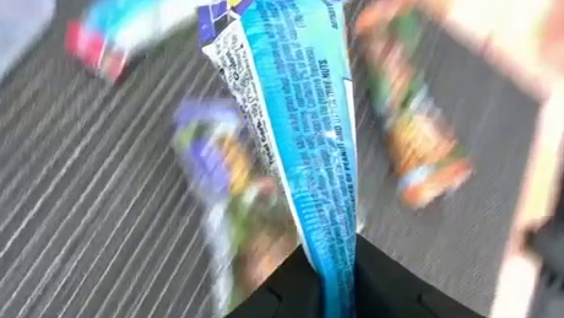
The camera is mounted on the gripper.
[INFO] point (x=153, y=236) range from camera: 0.20 metres
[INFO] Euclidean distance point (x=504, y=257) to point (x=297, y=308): 0.26 metres
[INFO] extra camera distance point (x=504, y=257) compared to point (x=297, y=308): 0.20 metres
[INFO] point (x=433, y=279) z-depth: 0.25 metres
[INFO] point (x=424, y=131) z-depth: 0.25 metres
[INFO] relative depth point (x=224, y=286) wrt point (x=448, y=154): -0.05 metres
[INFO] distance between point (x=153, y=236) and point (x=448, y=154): 0.18 metres
